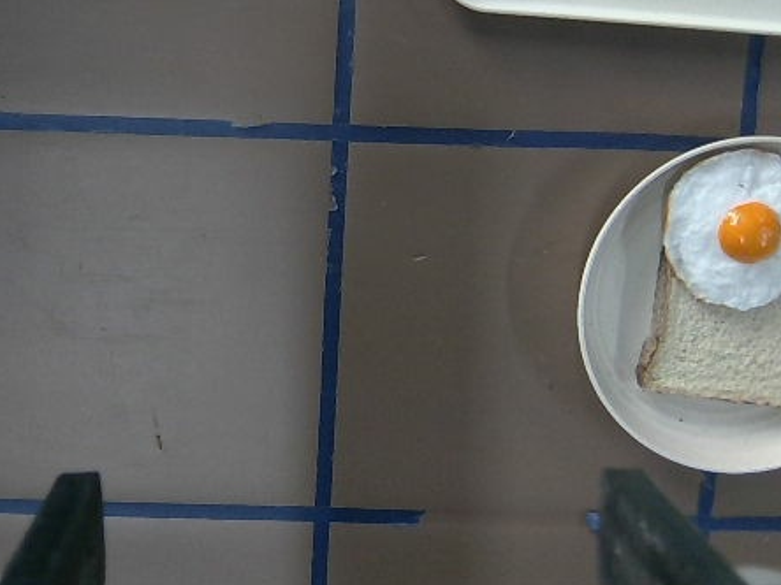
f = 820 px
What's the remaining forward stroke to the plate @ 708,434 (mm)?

327 millimetres

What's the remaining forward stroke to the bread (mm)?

318 millimetres

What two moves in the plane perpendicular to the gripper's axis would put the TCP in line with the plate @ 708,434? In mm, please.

Right by 246 millimetres, down by 123 millimetres

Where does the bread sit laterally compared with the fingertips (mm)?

Right by 270 millimetres

